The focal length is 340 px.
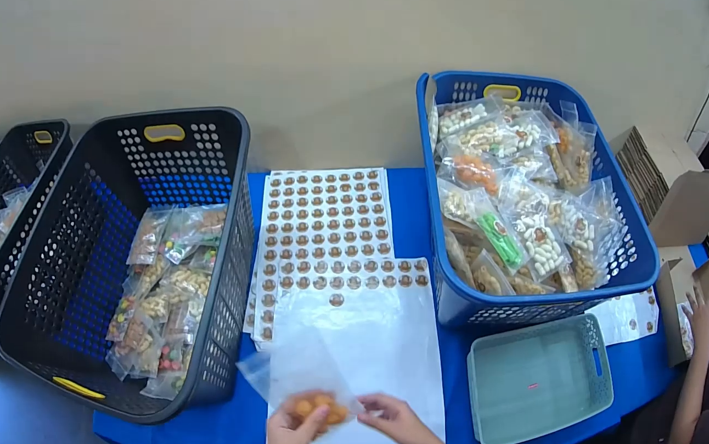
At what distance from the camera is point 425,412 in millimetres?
585

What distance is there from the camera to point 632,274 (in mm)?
476

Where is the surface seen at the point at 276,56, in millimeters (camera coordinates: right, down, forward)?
(-177, -375, 689)

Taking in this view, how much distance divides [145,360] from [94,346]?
0.138 meters

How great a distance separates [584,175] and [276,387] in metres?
0.811

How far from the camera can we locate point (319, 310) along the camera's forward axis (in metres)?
0.721

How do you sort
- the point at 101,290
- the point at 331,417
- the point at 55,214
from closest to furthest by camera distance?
the point at 331,417 → the point at 55,214 → the point at 101,290

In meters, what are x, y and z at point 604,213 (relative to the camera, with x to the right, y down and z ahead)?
(0.526, -0.002, 0.563)

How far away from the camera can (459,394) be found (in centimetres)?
61.2

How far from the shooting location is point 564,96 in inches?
27.15

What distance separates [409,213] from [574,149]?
0.463m

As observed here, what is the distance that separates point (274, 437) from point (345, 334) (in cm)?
35.8

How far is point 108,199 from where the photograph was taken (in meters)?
0.662

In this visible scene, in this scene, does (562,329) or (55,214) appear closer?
(55,214)

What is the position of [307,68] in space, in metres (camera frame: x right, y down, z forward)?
(-0.114, -0.379, 0.770)

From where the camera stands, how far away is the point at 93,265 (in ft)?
1.967

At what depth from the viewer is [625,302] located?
2.346 feet

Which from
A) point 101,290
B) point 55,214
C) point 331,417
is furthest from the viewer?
point 101,290

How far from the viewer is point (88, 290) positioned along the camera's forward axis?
572 millimetres

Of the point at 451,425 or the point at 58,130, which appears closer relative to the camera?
the point at 451,425

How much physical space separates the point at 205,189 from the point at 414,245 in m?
0.522

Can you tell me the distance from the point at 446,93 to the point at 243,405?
32.72 inches
